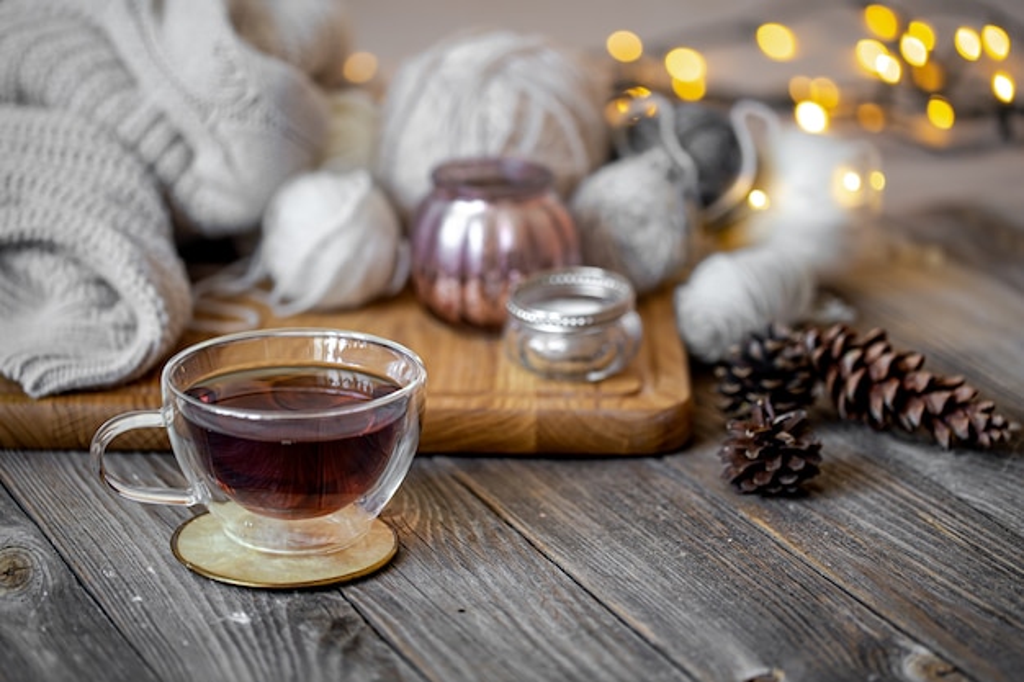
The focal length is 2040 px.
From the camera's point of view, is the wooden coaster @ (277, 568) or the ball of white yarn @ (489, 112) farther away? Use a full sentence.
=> Given the ball of white yarn @ (489, 112) and the wooden coaster @ (277, 568), the farther one from the lens is the ball of white yarn.
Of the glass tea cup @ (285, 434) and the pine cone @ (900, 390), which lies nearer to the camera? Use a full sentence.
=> Between the glass tea cup @ (285, 434) and the pine cone @ (900, 390), the one more in the foreground is the glass tea cup.
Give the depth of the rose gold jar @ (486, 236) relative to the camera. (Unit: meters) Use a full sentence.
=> From the lens, the rose gold jar @ (486, 236) is about 1.00 m away.
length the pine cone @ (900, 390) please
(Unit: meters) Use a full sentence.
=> The overall length of the pine cone @ (900, 390) works out to 0.10 m.
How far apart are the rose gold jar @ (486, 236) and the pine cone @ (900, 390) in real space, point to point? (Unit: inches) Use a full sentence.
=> The estimated distance from the pine cone @ (900, 390) to the rose gold jar @ (486, 236) is 9 in.
